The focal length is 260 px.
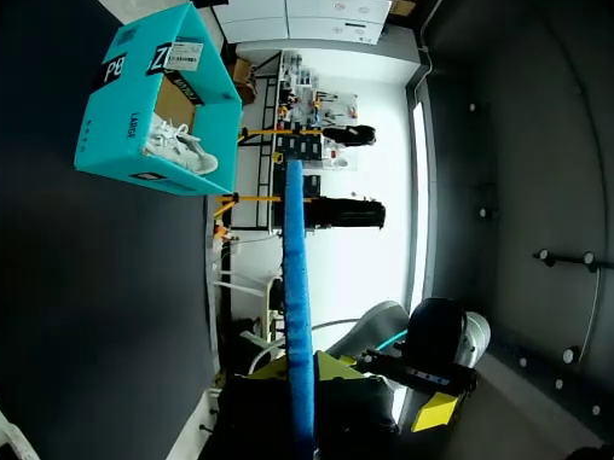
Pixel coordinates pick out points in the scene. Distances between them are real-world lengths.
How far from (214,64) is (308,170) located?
2485 mm

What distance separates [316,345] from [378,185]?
7.540 ft

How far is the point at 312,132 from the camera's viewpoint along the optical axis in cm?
255.6

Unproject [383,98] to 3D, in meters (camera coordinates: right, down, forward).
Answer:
(1.108, -1.962, 3.285)

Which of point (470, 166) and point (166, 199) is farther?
point (470, 166)

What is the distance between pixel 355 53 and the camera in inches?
104.10

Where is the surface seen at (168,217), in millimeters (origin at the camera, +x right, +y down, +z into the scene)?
(-355, -38, 588)

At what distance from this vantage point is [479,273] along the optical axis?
268.3 cm

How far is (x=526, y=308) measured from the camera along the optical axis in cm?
175.3

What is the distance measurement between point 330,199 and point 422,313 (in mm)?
2100

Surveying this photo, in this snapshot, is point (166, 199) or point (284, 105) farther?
point (284, 105)

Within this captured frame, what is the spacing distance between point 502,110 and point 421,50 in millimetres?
1385

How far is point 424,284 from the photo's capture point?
9.265 ft

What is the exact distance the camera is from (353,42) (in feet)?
8.49

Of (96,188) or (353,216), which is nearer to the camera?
(96,188)

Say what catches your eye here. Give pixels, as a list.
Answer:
- insole (296, 310)

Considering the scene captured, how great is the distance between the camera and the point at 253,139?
325.9cm

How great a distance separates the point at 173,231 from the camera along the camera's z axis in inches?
24.28
